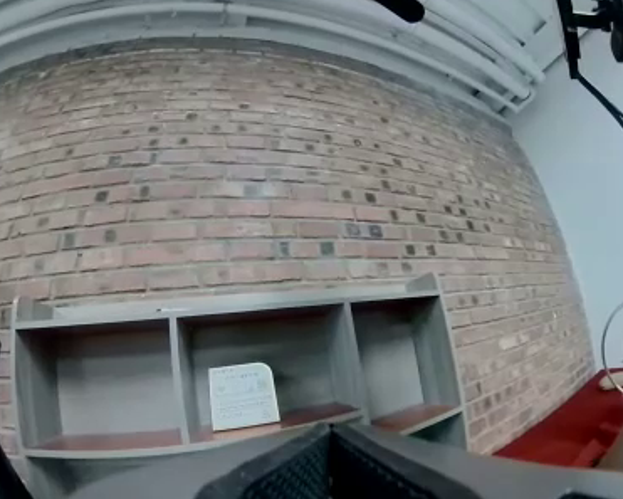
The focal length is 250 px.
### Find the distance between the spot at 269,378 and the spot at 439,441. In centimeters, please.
47.6 centimeters

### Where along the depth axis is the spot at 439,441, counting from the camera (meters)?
0.484 meters

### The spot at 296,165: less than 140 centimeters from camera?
yes

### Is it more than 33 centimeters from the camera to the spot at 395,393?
yes

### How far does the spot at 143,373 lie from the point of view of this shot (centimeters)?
42.6 centimeters

